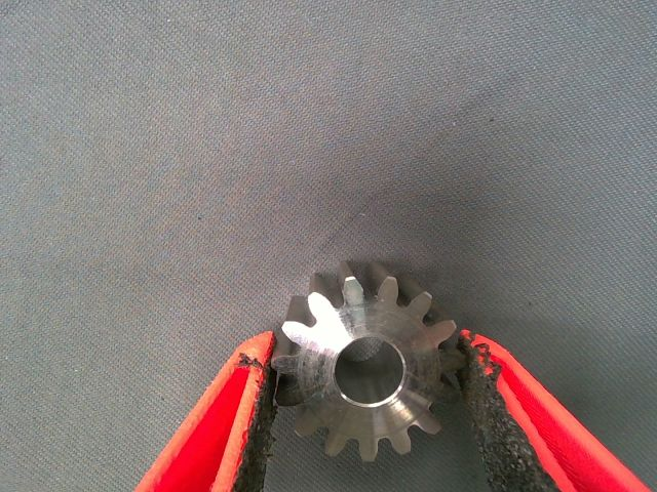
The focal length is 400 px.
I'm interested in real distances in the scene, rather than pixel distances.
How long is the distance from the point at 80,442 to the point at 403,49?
0.449 feet

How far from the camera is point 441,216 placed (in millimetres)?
105

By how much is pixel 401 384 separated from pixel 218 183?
0.07 metres

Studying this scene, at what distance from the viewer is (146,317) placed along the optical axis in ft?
0.34

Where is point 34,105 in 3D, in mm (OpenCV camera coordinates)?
(-76, -34, 98)

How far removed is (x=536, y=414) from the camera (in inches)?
2.65

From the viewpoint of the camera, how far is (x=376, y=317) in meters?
0.08

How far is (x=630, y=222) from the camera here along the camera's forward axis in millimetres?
107

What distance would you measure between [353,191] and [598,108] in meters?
0.07

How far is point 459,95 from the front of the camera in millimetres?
102

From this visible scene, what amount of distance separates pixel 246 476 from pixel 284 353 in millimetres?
25

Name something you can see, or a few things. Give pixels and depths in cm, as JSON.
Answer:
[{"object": "smaller gear", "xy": [361, 409], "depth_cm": 8.2}]

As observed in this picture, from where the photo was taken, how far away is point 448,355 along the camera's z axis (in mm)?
85

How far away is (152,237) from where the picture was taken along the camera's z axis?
10.2 cm

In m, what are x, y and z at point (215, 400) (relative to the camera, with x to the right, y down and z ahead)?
(-0.021, 0.029, 0.070)

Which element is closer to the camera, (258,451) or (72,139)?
(258,451)
